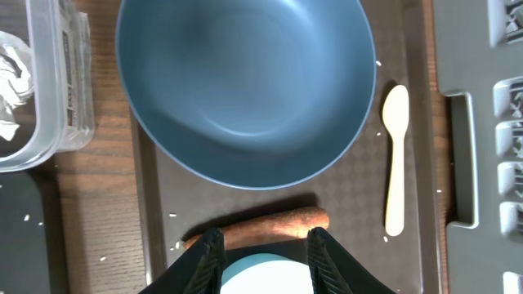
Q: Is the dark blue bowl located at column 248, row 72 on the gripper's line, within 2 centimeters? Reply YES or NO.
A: NO.
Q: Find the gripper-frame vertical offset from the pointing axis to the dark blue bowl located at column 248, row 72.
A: Up 2.7 centimeters.
